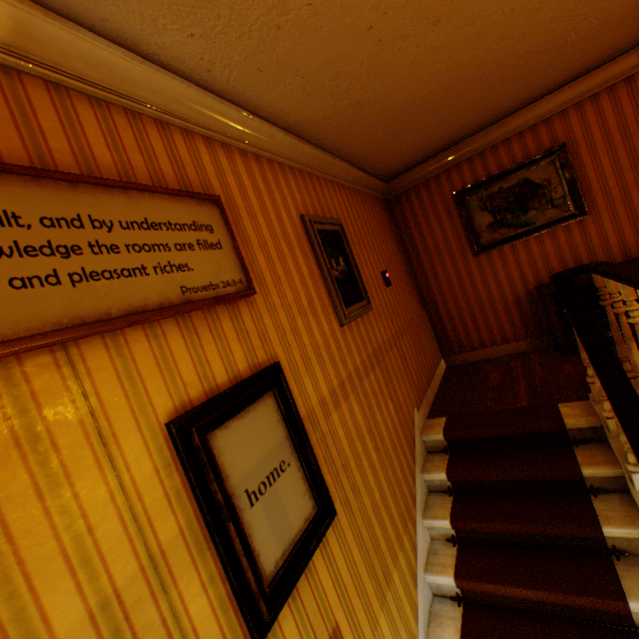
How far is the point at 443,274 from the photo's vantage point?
512cm

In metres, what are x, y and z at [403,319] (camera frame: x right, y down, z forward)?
(1.13, -0.01, 4.29)

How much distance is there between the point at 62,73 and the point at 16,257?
0.89 meters

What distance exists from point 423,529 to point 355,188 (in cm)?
383

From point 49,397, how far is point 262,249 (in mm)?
1424

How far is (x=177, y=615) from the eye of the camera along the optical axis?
114 cm

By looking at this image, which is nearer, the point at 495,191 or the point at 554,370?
the point at 554,370

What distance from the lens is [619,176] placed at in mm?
3938

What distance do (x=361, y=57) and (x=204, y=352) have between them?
7.19ft

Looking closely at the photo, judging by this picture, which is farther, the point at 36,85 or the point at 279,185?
the point at 279,185

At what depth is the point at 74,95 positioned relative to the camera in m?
1.37

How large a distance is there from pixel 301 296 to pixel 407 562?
2.30 metres

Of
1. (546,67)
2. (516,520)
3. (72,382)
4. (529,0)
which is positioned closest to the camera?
(72,382)

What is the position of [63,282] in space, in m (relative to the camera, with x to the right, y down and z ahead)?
(-0.85, -0.12, 1.06)

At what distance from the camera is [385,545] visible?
7.80 feet

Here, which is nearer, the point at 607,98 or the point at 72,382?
the point at 72,382

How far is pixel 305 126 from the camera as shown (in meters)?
2.72

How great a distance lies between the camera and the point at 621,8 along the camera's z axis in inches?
107

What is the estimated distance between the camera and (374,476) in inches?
99.4

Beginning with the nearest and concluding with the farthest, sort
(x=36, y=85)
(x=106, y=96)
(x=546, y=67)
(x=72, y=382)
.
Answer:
(x=72, y=382), (x=36, y=85), (x=106, y=96), (x=546, y=67)

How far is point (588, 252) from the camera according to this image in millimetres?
4230

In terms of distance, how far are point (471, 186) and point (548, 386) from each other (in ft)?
9.53

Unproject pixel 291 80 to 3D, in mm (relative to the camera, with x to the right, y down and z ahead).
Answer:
(-189, -1589, 2123)
